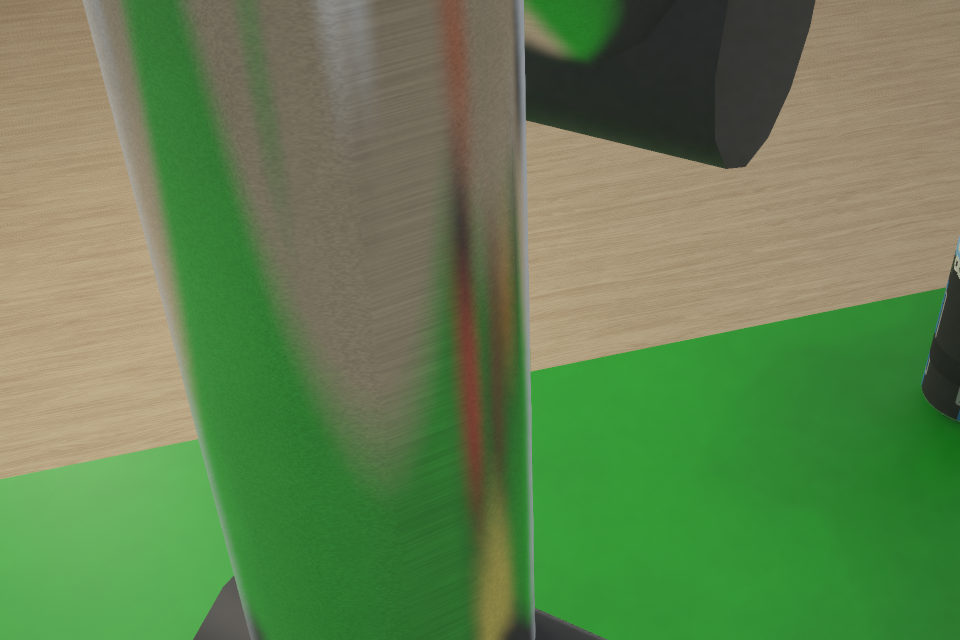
[request] What depth would a depth sensor at the camera report for the spot at pixel column 569, row 416? Round it.
[reply] Approximately 0.64m
[request] Camera-wise, the spot at pixel column 586, row 635 or the spot at pixel column 545, row 543, which is closer?
[reply] The spot at pixel column 586, row 635
[request] Please verify whether the lens is less than 0.5m from the spot at pixel column 205, row 636. True or false?
[reply] True
[request] Need depth of the spot at pixel column 88, row 77 from the camera. Round it.
[reply] Approximately 2.50m
[request] How far do you reckon the spot at pixel column 779, row 81 is from the spot at pixel column 569, row 416? Round it.
[reply] Approximately 0.27m
[request] Looking at this photo, would you say the spot at pixel column 894, row 378 is nearer to the camera than the spot at pixel column 779, row 81? True or false?
[reply] False
[request] How long would a straight line from the spot at pixel column 205, row 636 to the spot at pixel column 88, row 77 be? Round it.
[reply] Approximately 2.36m
